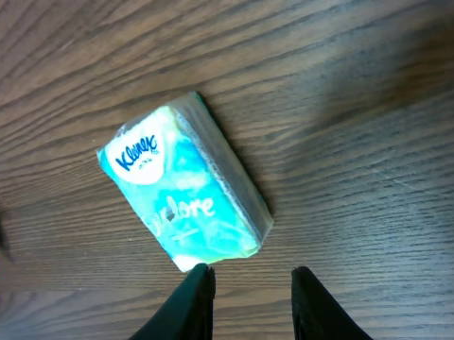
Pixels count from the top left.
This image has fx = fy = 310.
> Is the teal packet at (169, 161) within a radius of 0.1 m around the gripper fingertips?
Yes
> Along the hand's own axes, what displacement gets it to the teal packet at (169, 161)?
Left by 0.037 m, then up by 0.022 m, then forward by 0.044 m
